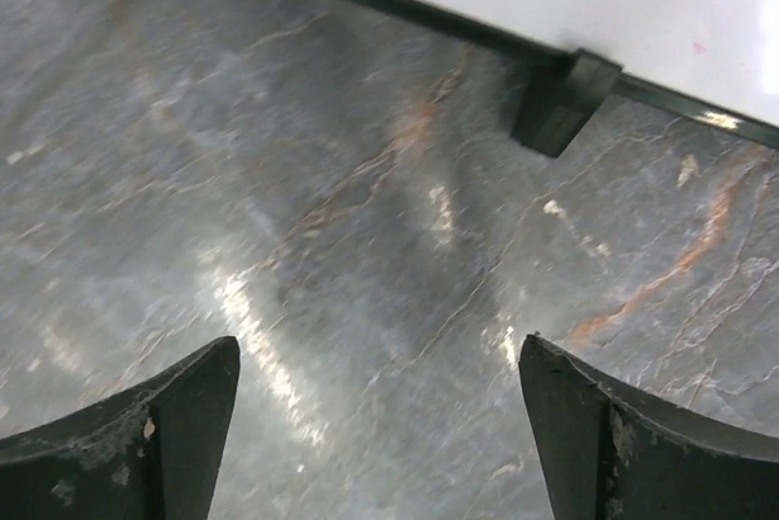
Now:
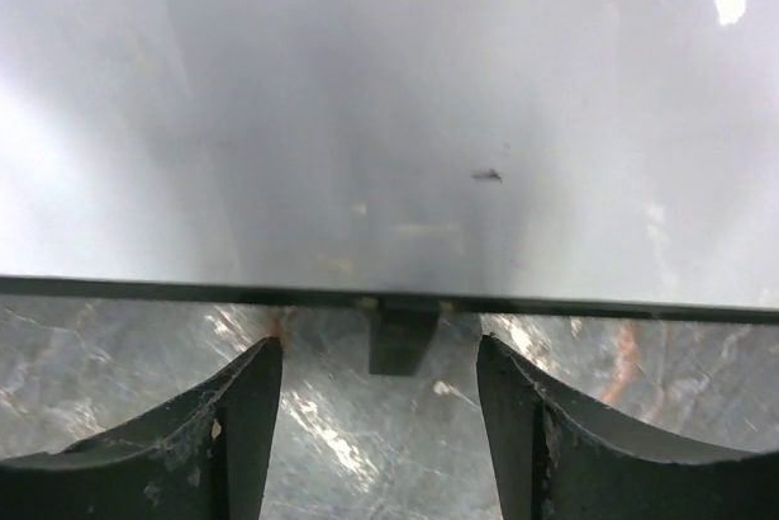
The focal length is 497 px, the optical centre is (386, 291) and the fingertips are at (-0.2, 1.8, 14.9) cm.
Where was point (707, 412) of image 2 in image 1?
[769, 296]
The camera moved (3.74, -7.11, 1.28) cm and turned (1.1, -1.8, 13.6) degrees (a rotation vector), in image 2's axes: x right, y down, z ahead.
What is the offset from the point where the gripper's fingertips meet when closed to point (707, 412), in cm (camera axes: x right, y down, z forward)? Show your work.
Match in image 1: (769, 296)
Lens distortion: small
Corrected for the turn = (769, 296) rotated by (-1.1, 1.8, -13.6) degrees = (785, 211)
Parallax in y = 211 - 412 = -201 px
Pixels from centre = 211 - 291 = -80 px
Depth = (focal length * move down - pixels from centre * move ahead) / parallax = (497 * (-7.11) - (-80) * 1.28) / (-201) = (-3533.67 - (-102.4)) / (-201) = -3431.27 / (-201) = 17.1 cm
Right of the camera ~ 11.2 cm
Down from the camera ~ 4.2 cm
Offset = (right, down, depth) - fingertips = (11.2, 4.2, 17.1) - (-0.2, 1.8, 14.9) = (11.4, 2.4, 2.2) cm
Between the fingers? no
